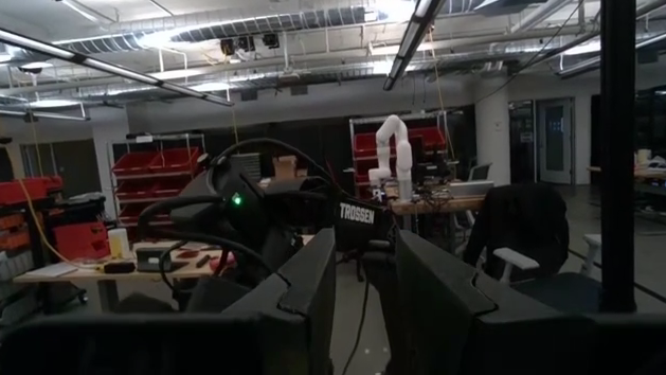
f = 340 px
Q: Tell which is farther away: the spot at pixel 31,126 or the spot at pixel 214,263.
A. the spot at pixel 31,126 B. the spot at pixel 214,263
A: A.
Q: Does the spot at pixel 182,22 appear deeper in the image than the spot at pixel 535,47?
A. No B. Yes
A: A.
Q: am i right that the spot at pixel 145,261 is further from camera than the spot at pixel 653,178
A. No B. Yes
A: A.
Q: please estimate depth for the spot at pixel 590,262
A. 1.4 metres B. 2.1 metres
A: B.
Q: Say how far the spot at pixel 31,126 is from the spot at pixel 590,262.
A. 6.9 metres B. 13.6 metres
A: A.
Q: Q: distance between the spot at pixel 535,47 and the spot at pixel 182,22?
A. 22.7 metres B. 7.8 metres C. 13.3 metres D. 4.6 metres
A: D.
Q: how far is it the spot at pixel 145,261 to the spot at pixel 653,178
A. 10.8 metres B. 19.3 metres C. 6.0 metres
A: C.
